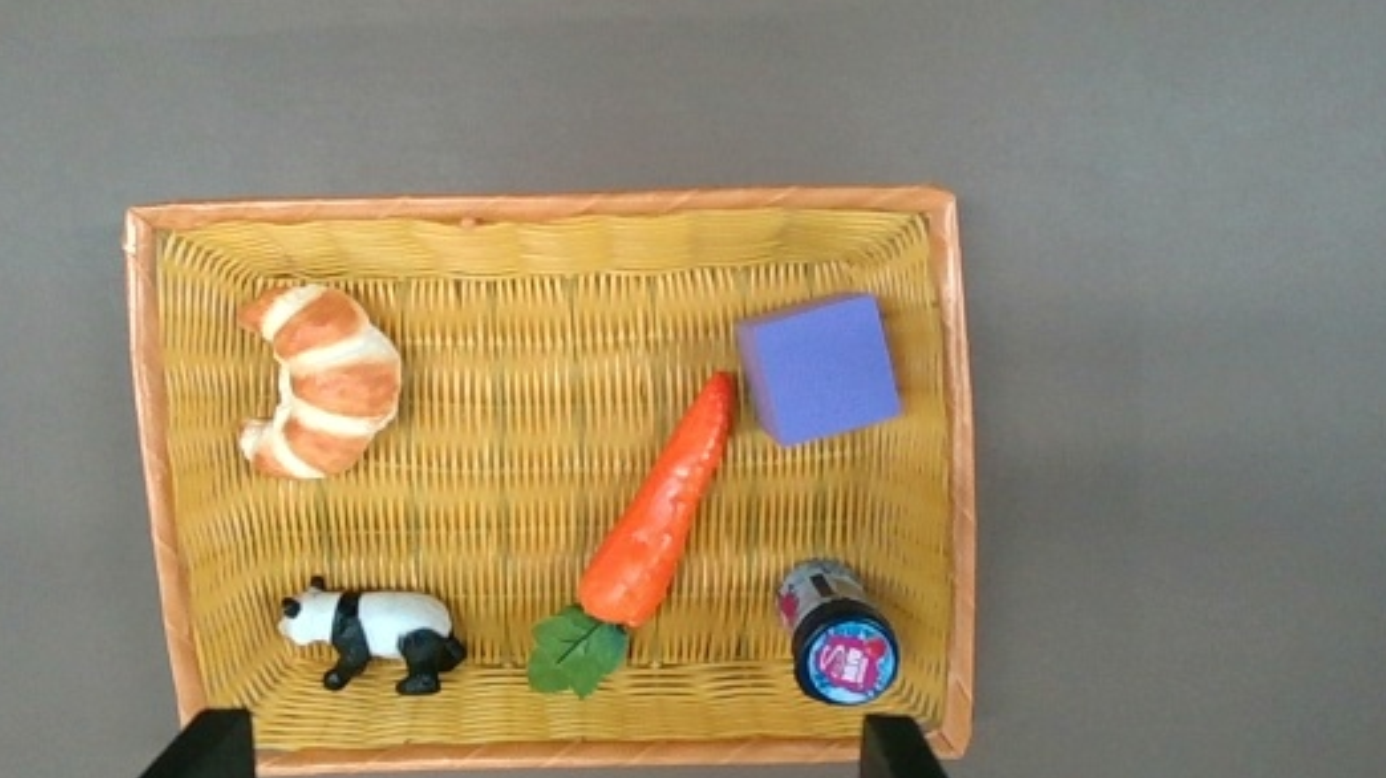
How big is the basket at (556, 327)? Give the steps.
Real size ≈ 39.7 cm
Edge pixels: (148, 490), (970, 470)
Size in the image = √((970 - 148)² + (490 - 470)²) = 822 px
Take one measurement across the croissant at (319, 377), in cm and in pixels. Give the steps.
Real size ≈ 9.6 cm
Edge pixels: (319, 285), (319, 476)
Size in the image = 476 - 285 = 191 px
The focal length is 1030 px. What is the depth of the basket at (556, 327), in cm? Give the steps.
Depth = focal length × real size / size in the image = 1030 × 39.7 / 822 = 49.7 cm
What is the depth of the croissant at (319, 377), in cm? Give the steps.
Depth = focal length × real size / size in the image = 1030 × 9.6 / 191 = 51.8 cm
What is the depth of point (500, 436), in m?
0.554
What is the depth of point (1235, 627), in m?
0.575
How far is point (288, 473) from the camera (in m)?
0.520
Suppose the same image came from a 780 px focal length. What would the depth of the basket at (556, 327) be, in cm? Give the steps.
Depth = focal length × real size / size in the image = 780 × 39.7 / 822 = 37.7 cm
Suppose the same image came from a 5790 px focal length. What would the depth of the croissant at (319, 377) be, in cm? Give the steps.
Depth = focal length × real size / size in the image = 5790 × 9.6 / 191 = 291.0 cm
